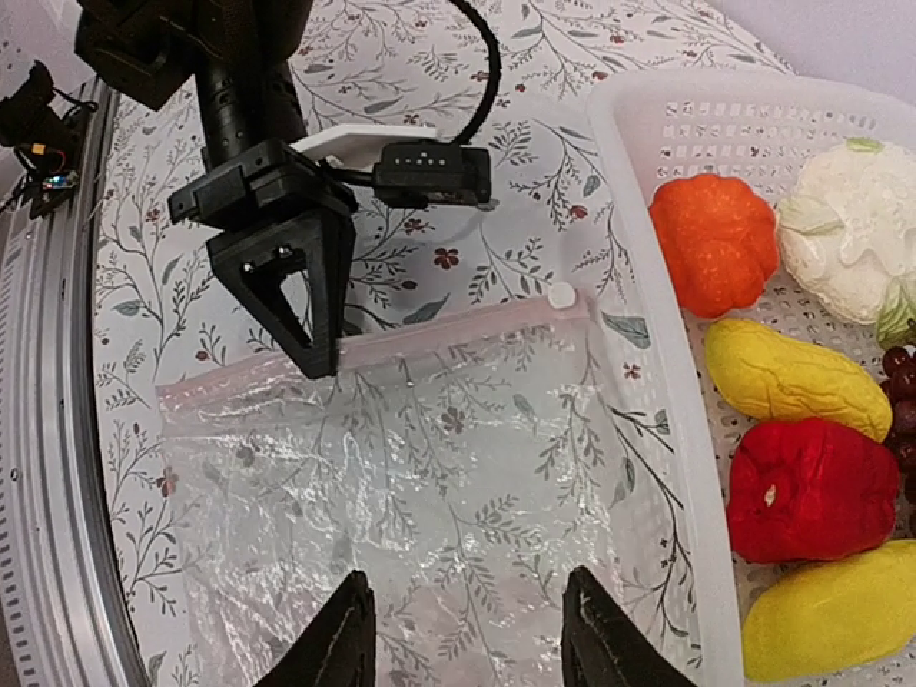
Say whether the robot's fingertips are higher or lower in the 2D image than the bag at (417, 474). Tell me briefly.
In the 2D image, the robot's fingertips appear lower than the bag at (417, 474).

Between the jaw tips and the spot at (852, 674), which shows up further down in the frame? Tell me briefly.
The spot at (852, 674) is further down in the frame.

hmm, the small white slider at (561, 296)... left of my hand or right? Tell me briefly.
My answer: right.

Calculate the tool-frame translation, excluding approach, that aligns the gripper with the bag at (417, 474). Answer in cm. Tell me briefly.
You'd move 2.3 centimetres to the left and 8.3 centimetres down.

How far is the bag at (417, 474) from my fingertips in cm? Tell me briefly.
It measures 15.9 centimetres.

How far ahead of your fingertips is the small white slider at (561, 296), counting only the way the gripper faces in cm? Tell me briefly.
Close to 20.6 centimetres.

